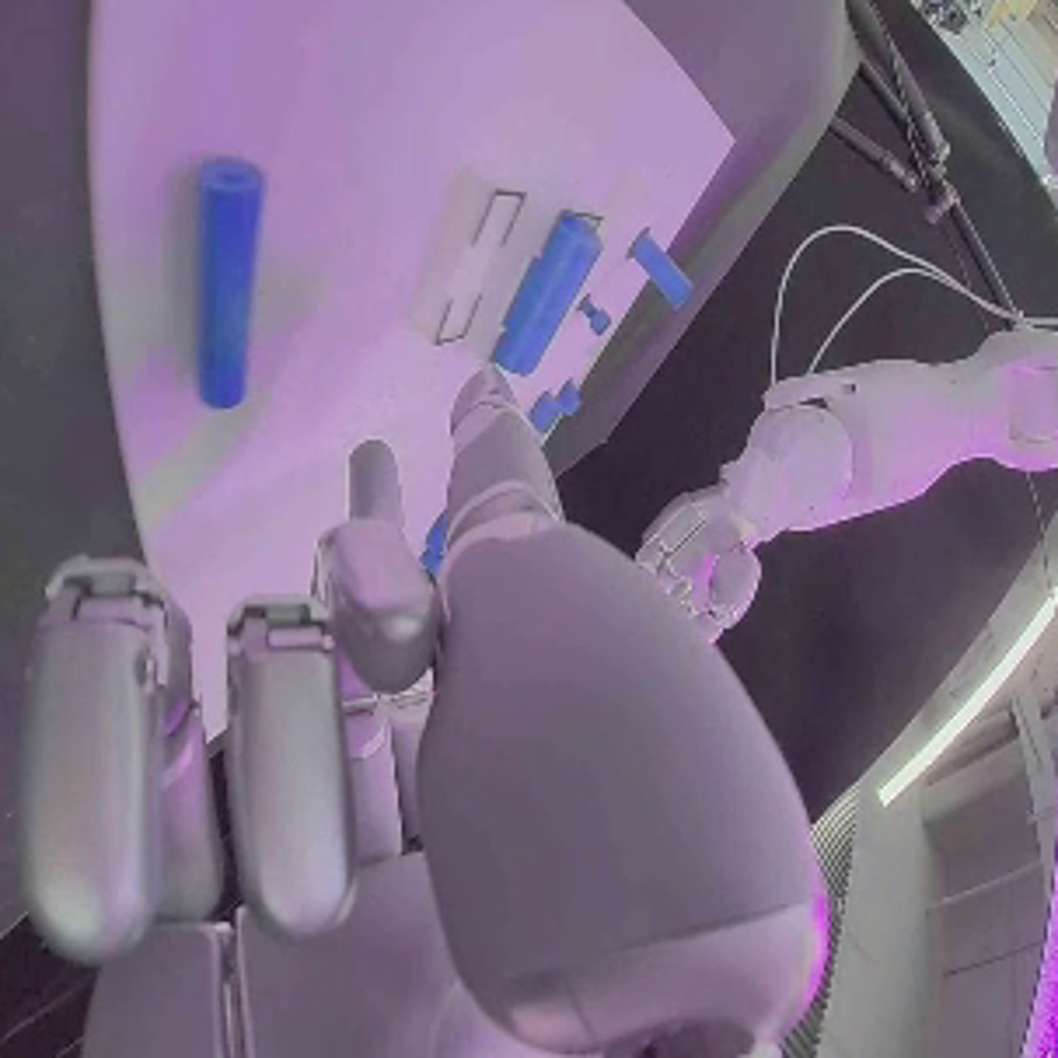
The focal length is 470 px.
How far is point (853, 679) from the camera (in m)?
0.891
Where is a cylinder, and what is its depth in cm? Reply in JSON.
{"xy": [225, 274], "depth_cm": 8.3}
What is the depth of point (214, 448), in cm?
13.5
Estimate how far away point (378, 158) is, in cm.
10.6
